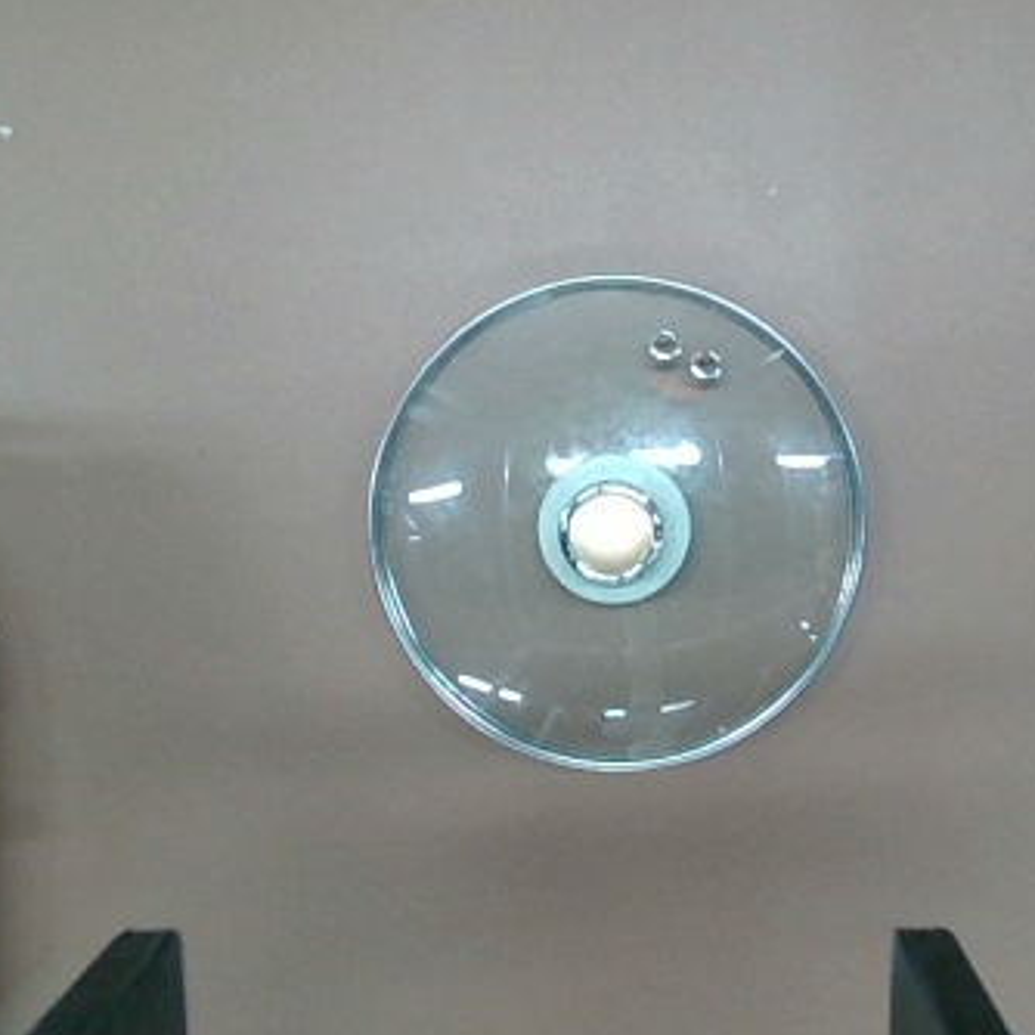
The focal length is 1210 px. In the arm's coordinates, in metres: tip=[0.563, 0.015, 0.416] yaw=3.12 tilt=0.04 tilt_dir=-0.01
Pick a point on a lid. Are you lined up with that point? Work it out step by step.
Lid: at (618, 475)
Where the gripper would land: (630, 566)
Error right in the picture ≈ -0.005 m
Error up in the picture ≈ 0.040 m
Picture right, in the arm's axes = (cos(yaw), sin(yaw)) = (cos(3.12), sin(3.12)) = (-1.000, 0.022)
Picture up, in the arm's axes = (-sin(yaw), cos(yaw)) = (-0.022, -1.000)
Move = error right · picture right + error up · picture up = -0.005 · (-1.000, 0.022) + 0.040 · (-0.022, -1.000) = (0.004, -0.040) m
New position = tip + move = (0.563, 0.015) + (0.004, -0.040) = (0.567, -0.025) m
Distance to move = √(0.004² + (-0.040)²) = 0.040 m
Lined up (within 0.02 m)? 0.040 ≥ 0.02, so no
